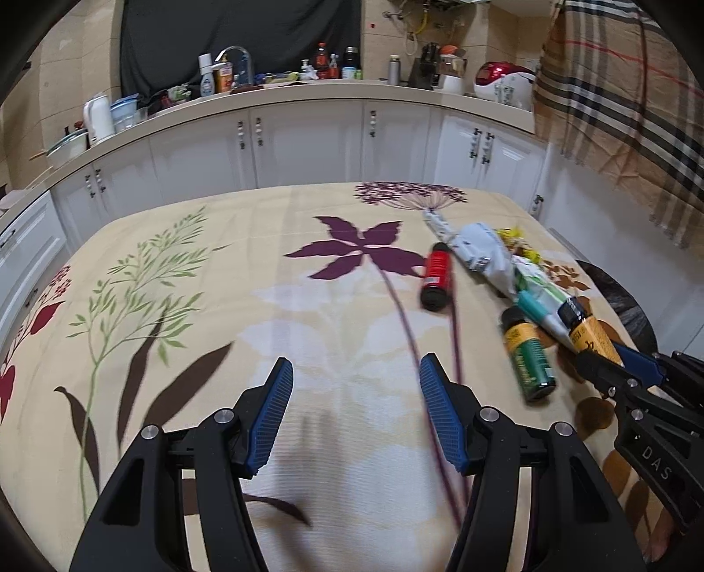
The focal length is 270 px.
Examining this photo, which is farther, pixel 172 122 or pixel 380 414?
pixel 172 122

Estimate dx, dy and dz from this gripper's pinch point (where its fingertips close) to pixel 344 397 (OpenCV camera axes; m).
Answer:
(-0.006, 0.024, 0.017)

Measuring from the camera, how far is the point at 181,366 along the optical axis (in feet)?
0.497

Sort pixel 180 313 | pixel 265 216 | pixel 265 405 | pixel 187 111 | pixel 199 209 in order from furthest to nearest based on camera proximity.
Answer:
pixel 187 111
pixel 199 209
pixel 265 216
pixel 180 313
pixel 265 405

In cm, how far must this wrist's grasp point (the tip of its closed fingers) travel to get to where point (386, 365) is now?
4.0

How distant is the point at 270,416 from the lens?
83 mm

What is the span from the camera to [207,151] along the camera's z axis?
2.692 feet

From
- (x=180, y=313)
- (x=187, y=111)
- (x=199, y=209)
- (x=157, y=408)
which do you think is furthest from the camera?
(x=187, y=111)

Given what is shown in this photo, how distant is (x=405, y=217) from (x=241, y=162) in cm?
88.8

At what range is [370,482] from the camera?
11.2cm

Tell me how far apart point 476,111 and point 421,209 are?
72.7 centimetres

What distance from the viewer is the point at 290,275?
0.224 metres

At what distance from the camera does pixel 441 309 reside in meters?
0.197

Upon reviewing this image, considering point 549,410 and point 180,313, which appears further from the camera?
point 180,313

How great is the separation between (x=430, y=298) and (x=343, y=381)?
0.086 metres

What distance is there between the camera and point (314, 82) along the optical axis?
1.122 m

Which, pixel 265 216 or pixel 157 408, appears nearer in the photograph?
pixel 157 408

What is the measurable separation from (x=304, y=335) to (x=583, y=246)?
685mm

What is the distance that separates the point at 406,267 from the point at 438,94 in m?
1.050

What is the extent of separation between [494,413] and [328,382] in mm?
102

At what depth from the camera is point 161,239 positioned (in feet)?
0.908

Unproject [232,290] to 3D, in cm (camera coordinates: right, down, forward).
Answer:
(-10.3, -0.4, 20.9)

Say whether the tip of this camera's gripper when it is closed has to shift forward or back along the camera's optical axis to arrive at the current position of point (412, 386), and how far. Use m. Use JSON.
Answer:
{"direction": "forward", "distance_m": 0.023}

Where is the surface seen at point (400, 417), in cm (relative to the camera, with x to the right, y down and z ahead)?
(2.5, 6.8, 13.9)

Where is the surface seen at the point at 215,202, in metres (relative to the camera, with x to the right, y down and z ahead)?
(-0.209, -0.139, 0.348)

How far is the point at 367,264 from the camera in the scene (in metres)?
0.236

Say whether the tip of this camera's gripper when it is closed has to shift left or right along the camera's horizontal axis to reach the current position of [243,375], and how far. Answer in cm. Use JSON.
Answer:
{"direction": "left", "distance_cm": 7.0}
